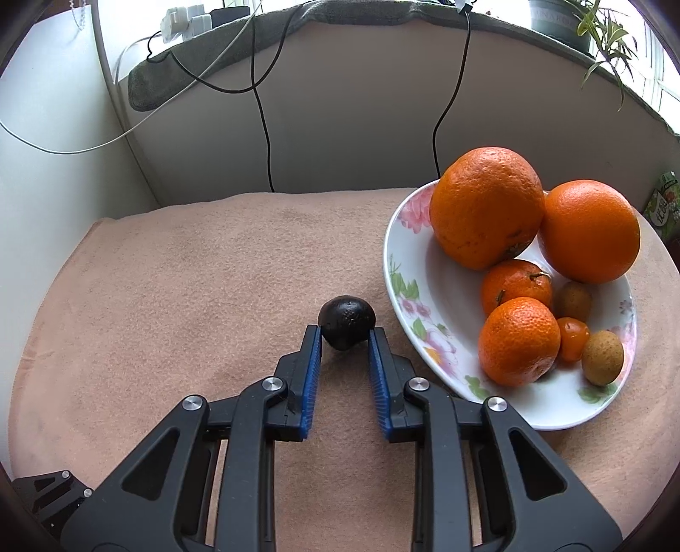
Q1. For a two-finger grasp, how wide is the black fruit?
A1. roughly 2.6 cm

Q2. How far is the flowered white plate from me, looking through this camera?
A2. I'd say 13.0 cm.

